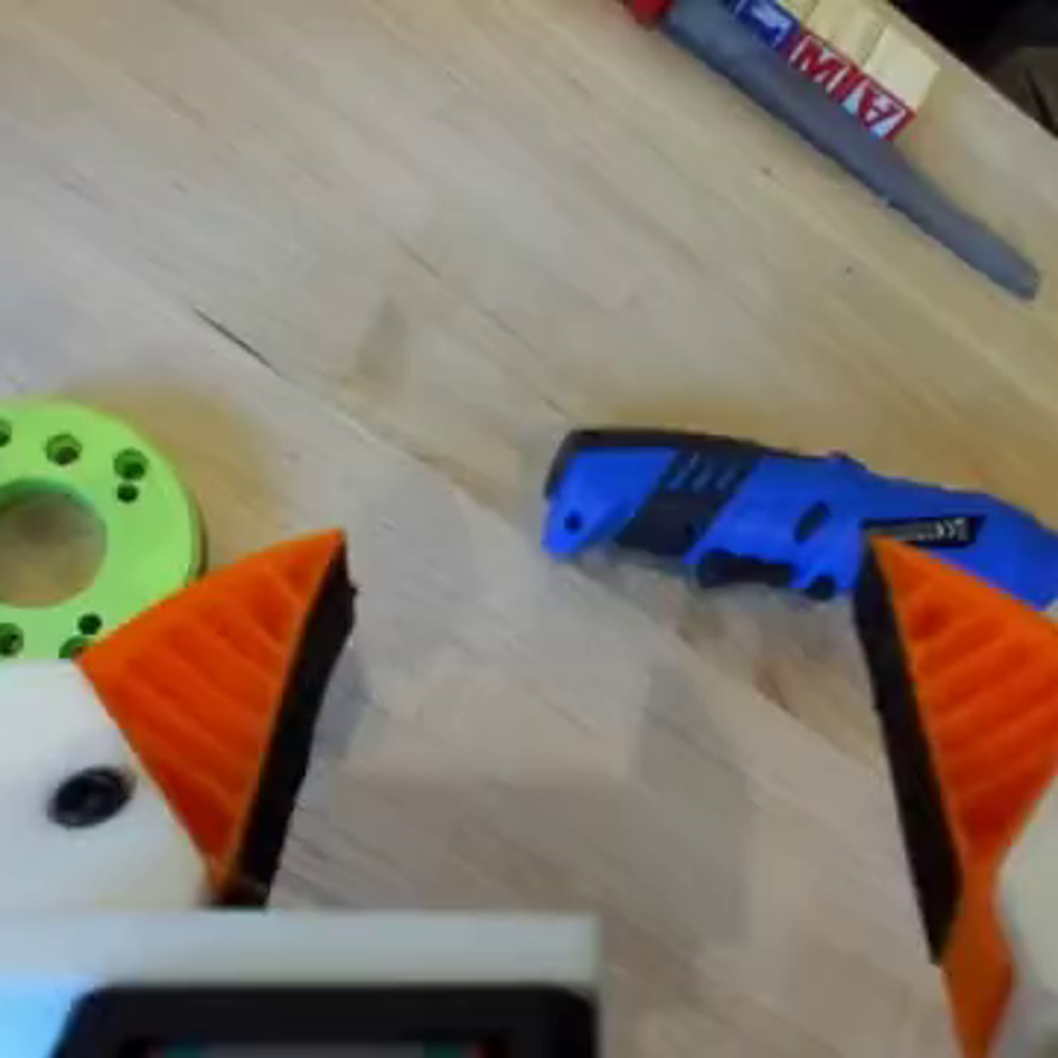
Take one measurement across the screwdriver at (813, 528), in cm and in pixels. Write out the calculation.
Actual span ≈ 4.9 cm
Edges: (805, 598), (822, 455)
Apparent span = √((822 - 805)² + (598 - 455)²) = 144 px
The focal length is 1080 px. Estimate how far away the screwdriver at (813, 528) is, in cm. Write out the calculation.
Depth = focal length · actual span / apparent span = 1080 · 4.9 / 144 = 36.8 cm
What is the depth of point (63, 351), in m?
0.342
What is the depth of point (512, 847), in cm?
35.0
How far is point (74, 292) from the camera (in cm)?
34.7
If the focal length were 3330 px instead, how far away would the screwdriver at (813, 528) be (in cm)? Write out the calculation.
Depth = focal length · actual span / apparent span = 3330 · 4.9 / 144 = 113.3 cm
